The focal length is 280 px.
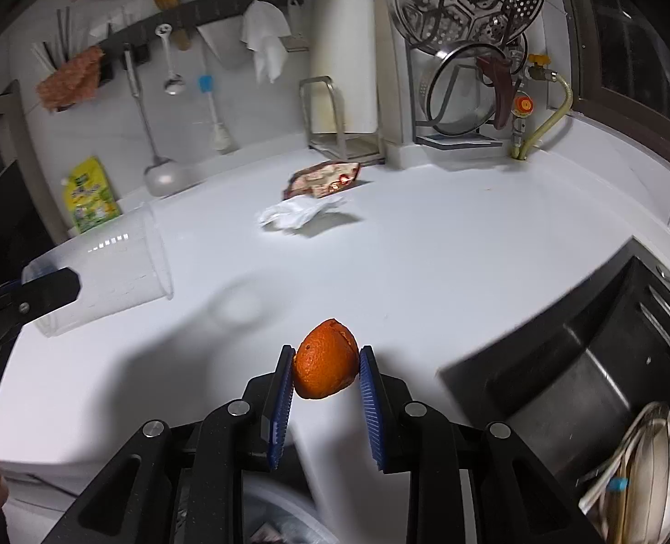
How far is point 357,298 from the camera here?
228 mm

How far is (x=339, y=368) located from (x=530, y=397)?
5.40 inches

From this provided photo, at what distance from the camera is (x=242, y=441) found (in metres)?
0.064

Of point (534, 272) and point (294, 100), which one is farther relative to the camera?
point (294, 100)

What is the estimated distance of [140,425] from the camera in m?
0.148

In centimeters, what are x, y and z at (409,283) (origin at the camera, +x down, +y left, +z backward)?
(1.0, -6.3, -23.3)

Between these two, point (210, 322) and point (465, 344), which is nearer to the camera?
point (465, 344)

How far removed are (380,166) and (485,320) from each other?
35.3 cm

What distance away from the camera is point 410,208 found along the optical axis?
0.335m

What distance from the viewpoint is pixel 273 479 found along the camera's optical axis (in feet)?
0.405

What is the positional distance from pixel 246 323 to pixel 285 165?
42.0 cm

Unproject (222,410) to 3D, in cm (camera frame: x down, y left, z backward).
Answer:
(4.1, 3.4, -7.3)

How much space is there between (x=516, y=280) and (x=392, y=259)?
0.120m

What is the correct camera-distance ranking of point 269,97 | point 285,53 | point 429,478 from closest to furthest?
point 429,478 → point 285,53 → point 269,97

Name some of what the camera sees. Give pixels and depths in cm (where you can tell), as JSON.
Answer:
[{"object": "orange peel", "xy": [325, 366], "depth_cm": 10.3}, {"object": "red snack wrapper", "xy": [322, 183], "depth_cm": 38.3}, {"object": "waste bin", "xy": [279, 528], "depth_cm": 9.9}, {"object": "sink", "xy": [599, 391]}, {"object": "crumpled white tissue", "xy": [297, 213], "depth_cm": 30.7}]

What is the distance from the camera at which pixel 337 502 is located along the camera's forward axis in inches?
4.35

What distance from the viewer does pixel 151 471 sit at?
0.145 feet

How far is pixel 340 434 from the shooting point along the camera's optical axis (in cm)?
14.3
